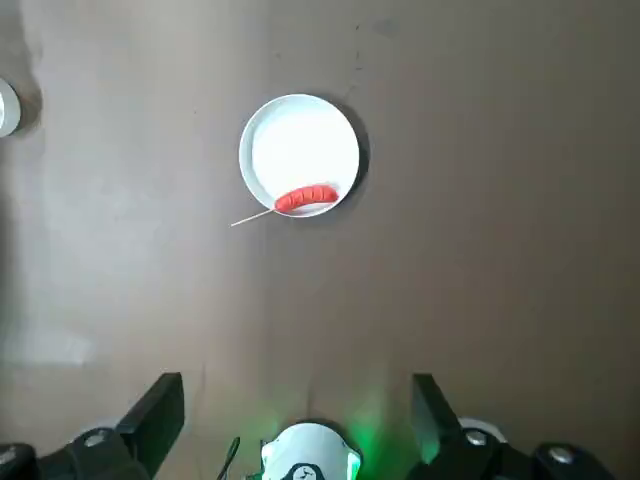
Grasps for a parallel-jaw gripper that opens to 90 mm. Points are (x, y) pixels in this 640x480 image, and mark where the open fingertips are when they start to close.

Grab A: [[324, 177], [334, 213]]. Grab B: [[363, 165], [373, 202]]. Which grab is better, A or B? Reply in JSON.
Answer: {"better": "A", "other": "misses"}

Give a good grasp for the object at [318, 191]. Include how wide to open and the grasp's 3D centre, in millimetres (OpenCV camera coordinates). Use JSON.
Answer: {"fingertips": [[303, 179], [312, 220]], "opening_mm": 68, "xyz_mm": [-21, -66, 619]}

